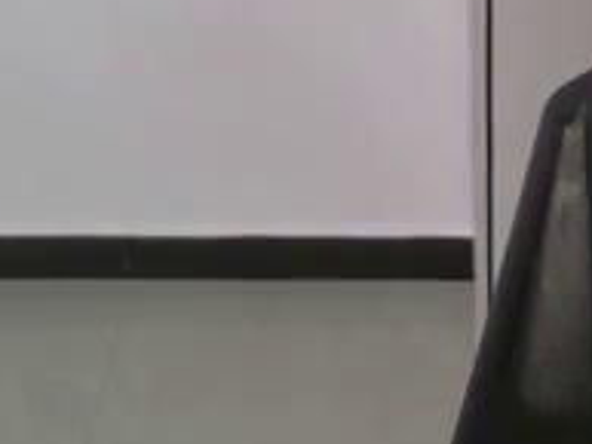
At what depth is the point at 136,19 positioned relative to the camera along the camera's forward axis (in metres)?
0.921

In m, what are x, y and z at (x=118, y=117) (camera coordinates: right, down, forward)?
(-0.162, -0.101, 1.016)

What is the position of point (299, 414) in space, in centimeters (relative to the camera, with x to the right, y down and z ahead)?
(0.8, 19.4, 106.3)

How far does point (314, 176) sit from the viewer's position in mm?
1046

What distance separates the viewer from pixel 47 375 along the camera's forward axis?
3.736 ft

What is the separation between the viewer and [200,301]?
3.799ft

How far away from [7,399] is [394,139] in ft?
1.571

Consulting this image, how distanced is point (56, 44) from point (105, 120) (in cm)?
9.5

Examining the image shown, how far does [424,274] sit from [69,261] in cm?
38.3

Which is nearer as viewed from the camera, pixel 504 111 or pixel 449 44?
pixel 504 111

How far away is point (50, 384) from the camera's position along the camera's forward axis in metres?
1.131

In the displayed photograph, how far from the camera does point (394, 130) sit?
38.60 inches

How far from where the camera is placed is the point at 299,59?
927 millimetres

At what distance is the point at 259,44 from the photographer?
92.1 cm

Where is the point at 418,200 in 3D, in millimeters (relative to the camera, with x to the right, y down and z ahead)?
(129, -22, 1056)

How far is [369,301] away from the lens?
1123 millimetres

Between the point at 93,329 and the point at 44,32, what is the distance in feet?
1.157

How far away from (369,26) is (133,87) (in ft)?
0.772

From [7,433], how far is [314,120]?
441 mm
